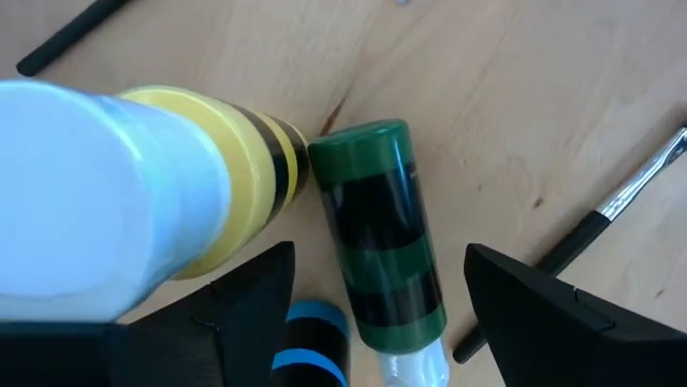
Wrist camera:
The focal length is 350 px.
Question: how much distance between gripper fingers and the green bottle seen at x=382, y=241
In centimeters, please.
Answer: 0.6

